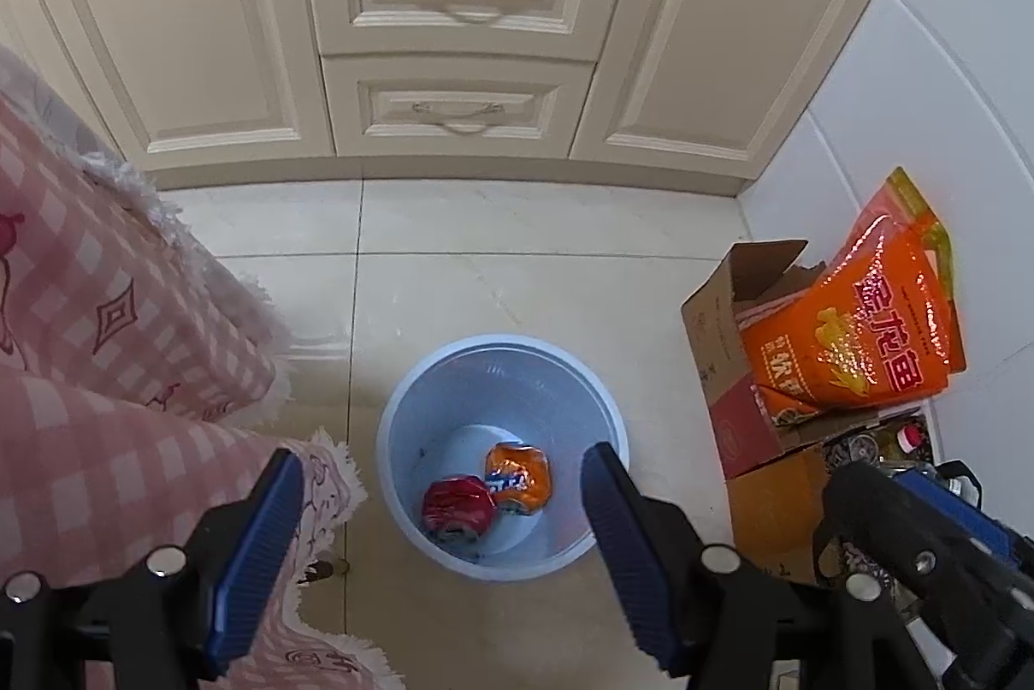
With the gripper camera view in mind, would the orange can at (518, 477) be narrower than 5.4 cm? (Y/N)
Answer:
N
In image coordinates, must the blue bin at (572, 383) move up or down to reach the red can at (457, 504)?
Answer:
down
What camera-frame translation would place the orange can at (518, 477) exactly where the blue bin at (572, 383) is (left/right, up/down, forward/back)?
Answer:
3.4 cm to the right, 14.7 cm up, 14.7 cm back
